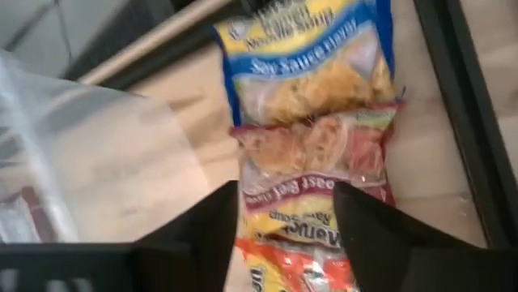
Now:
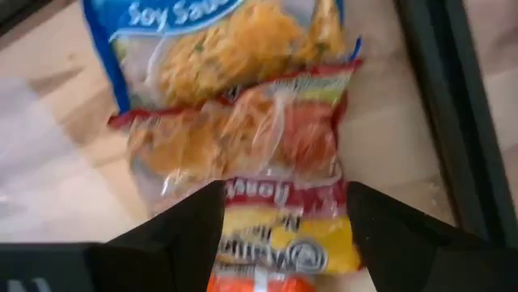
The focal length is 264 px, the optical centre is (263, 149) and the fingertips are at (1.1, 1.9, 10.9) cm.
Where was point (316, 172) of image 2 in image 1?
[368, 176]
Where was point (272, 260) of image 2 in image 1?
[329, 241]
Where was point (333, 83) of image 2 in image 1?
[383, 116]
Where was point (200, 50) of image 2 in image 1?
[295, 90]
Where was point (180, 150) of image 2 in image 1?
[275, 153]
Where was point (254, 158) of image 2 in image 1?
[324, 162]
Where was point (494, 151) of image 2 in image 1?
[510, 178]
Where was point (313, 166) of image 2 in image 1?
[365, 172]
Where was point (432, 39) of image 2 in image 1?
[457, 90]
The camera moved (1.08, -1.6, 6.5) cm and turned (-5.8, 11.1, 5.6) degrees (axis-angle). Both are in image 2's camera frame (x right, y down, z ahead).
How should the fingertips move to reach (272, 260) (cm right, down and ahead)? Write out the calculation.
Match in image 1: (329, 241)
Lens distortion: small
With the camera's turn undone = (329, 241) rotated by (5.8, -11.1, -5.6) degrees = (282, 206)
Disparity in y = 206 - 260 = -54 px
Pixels from centre = 206 - 149 = 57 px
Depth = (focal length * move down - pixels from centre * move ahead) / disparity = (264 * (-1.6) - 57 * 6.5) / (-54) = (-422.4 - 370.5) / (-54) = -792.9 / (-54) = 14.7 cm
Right of the camera = (x - centre x) * depth / focal length = (272 - 263) * 14.7 / 264 = 0.5 cm
Down from the camera = (y - centre y) * depth / focal length = (260 - 149) * 14.7 / 264 = 6.2 cm
Offset = (right, down, depth) - fingertips = (0.5, 6.2, 14.7) - (1.1, 1.9, 10.9) = (-0.6, 4.3, 3.8) cm
Would the fingertips close on that exact spot? no
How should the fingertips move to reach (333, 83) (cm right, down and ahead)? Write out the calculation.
Match in image 1: (383, 116)
Lens distortion: small, but there's too little parallax to triangulate reliably
Depth ~ 11.9 cm
Right of the camera = (x - centre x) * depth / focal length = (333 - 263) * 11.9 / 264 = 3.2 cm
Down from the camera = (y - centre y) * depth / focal length = (83 - 149) * 11.9 / 264 = -3.0 cm
Offset = (right, down, depth) - fingertips = (3.2, -3.0, 11.9) - (1.1, 1.9, 10.9) = (2.1, -4.9, 1.0) cm
Would the fingertips close on that exact spot? no
